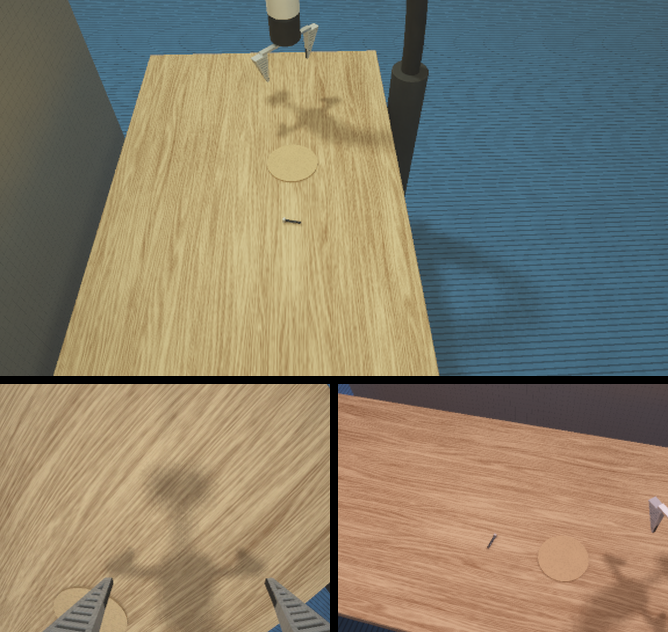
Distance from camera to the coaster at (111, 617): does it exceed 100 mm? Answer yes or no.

yes

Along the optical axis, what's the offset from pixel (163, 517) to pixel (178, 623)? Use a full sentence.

Relative to pixel (163, 517), pixel (178, 623) is further back by 61 mm.

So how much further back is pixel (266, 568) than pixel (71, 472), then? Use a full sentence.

Depth-wise, pixel (266, 568) exceeds pixel (71, 472) by 41 mm.

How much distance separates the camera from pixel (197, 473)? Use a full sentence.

The image puts pixel (197, 473) at a depth of 243 mm.

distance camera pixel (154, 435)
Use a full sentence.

Judging by eye, pixel (154, 435) is 230 mm from the camera.

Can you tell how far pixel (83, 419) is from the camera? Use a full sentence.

From where the picture was taken, pixel (83, 419) is about 224 mm away.

